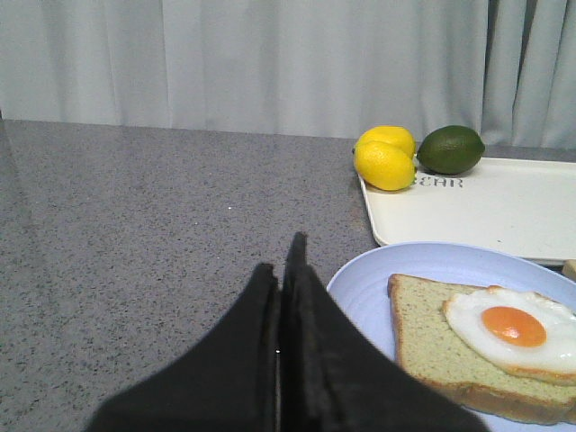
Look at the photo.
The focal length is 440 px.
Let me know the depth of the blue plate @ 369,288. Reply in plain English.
From the look of it, the blue plate @ 369,288 is 37.0 cm from the camera.
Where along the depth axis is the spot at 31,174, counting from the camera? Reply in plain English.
The spot at 31,174 appears at a camera distance of 57.6 cm.
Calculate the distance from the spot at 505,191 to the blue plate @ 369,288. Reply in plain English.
Taking depth into account, the spot at 505,191 and the blue plate @ 369,288 are 31.1 cm apart.
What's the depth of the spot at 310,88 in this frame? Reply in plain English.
The z-distance from the camera to the spot at 310,88 is 72.3 cm.
